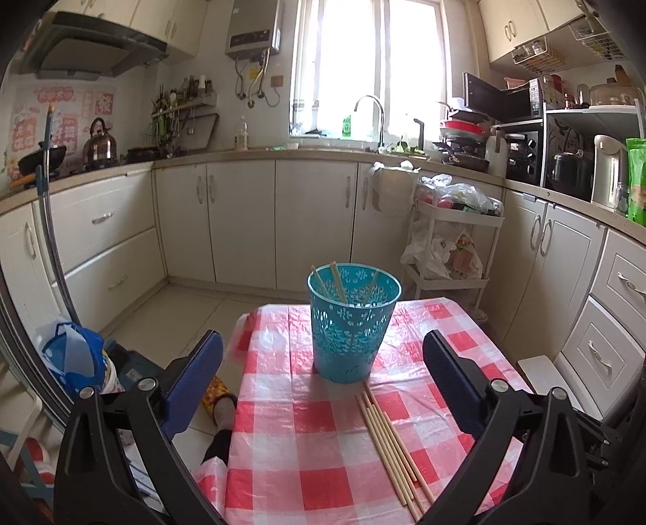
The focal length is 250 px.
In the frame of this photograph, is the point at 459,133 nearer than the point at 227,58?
Yes

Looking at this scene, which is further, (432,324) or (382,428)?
(432,324)

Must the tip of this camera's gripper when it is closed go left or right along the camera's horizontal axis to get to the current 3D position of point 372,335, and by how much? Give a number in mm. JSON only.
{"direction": "right", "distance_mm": 69}

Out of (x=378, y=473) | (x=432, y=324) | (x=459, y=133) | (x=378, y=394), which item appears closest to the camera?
(x=378, y=473)

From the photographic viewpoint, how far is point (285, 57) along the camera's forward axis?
1.256 meters

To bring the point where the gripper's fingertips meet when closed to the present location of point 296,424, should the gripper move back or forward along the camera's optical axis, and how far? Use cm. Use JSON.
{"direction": "forward", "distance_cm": 15.7}

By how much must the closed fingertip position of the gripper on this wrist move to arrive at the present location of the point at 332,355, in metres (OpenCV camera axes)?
(0.016, 0.099, 0.212)

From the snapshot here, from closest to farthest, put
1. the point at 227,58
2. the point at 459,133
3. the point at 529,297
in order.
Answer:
the point at 529,297, the point at 459,133, the point at 227,58

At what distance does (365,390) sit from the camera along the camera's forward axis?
1.153 ft

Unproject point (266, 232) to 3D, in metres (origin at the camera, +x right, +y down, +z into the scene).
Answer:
(-0.271, -0.148, 1.195)

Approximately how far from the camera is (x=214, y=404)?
0.630 meters

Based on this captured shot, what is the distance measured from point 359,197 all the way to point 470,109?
94.1cm

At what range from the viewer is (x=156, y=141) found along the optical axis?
135.7cm

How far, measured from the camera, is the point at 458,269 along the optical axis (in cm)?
102.0

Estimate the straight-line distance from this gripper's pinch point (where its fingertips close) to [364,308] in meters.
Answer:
0.173

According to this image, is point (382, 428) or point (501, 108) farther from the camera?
point (501, 108)

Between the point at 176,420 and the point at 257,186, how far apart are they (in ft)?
3.777

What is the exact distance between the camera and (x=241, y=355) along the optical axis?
1.897 ft

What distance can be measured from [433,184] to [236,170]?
0.871 m

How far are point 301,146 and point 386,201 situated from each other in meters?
0.806

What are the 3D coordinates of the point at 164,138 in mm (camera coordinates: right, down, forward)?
(-1118, -883, 1352)

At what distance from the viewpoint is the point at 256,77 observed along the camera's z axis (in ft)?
4.281

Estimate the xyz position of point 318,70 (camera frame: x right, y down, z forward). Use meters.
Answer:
(-0.019, -1.338, 1.355)

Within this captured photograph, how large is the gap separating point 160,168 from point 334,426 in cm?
143.2

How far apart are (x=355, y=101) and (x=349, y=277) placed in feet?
4.994

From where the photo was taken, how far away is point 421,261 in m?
0.910

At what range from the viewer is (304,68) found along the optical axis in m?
1.354
